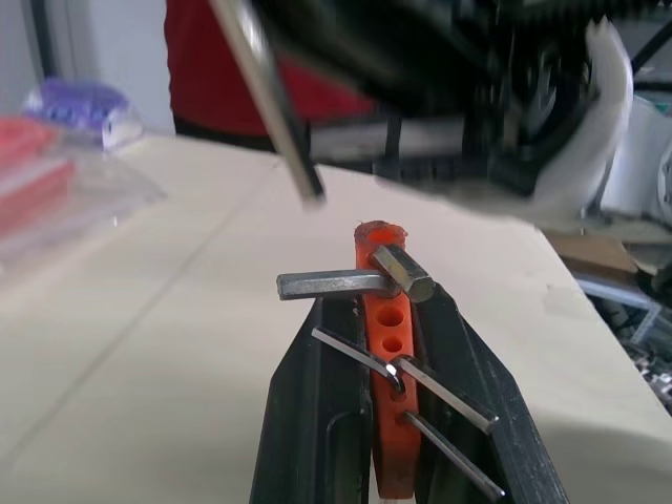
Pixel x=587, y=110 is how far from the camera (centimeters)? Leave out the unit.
10.2
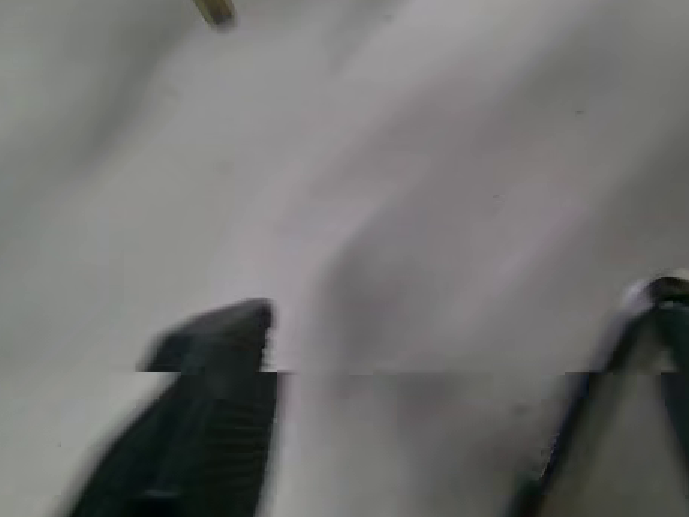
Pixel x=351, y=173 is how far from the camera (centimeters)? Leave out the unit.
13.4
